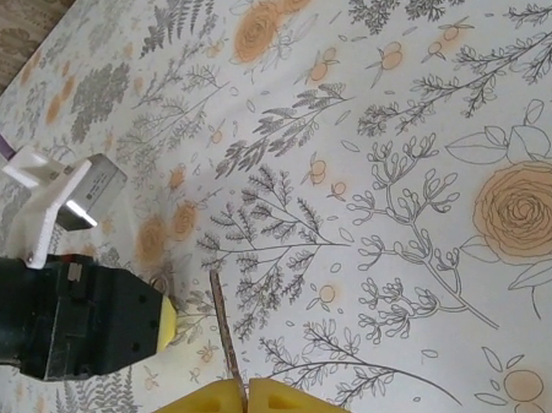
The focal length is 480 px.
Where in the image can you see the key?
(223, 325)

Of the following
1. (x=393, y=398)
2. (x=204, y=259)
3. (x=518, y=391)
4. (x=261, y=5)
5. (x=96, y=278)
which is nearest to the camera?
(x=518, y=391)

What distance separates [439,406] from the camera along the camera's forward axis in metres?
0.19

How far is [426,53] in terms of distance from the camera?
0.786ft

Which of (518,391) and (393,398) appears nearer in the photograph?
(518,391)

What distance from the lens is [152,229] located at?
1.201 feet

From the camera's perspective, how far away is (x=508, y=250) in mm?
192

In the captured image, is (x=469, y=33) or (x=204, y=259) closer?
(x=469, y=33)

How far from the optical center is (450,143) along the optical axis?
0.22 m

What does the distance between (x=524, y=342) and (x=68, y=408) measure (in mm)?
364

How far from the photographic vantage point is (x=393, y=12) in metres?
0.26

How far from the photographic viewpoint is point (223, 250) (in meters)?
0.30

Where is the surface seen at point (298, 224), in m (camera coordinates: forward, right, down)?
(0.267, 0.012, 0.010)

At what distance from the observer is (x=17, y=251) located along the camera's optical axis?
261 mm

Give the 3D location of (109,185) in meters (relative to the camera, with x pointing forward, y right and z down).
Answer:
(0.278, -0.099, -0.012)

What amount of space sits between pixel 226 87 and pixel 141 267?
0.15 meters

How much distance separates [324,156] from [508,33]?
101 millimetres
